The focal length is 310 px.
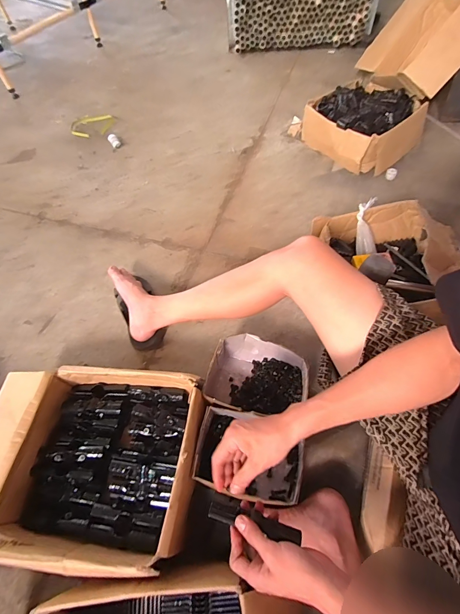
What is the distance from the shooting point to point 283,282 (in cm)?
61.5

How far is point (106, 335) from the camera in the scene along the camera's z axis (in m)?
0.84

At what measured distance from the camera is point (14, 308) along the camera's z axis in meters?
0.90

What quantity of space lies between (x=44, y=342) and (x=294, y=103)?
4.432 ft

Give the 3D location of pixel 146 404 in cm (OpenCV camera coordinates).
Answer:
(-17.8, 20.8, 66.9)

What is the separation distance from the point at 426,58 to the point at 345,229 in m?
0.74

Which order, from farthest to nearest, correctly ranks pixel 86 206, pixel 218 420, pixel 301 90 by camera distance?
pixel 301 90, pixel 86 206, pixel 218 420

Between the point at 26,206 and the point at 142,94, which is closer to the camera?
the point at 26,206

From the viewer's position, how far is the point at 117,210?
109.5cm

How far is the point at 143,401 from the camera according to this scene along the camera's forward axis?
675 millimetres

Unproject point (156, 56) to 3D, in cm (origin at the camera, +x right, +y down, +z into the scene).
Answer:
(-39.8, -135.9, 169.8)

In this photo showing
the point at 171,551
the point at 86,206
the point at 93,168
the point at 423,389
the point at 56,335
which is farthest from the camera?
the point at 93,168

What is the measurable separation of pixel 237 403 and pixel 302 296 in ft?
0.93

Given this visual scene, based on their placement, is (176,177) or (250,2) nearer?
(176,177)

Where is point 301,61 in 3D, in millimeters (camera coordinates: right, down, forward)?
(352, -1216, 1555)

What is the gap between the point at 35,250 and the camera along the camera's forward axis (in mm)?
1017

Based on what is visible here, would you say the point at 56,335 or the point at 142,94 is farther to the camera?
the point at 142,94

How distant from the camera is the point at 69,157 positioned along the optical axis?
1286 mm

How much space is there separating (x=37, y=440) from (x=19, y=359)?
0.890 ft

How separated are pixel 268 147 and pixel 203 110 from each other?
0.42 m

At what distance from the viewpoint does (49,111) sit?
1.47 m

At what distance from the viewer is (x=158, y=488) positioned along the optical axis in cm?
57.6

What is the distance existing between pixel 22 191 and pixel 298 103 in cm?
117.8
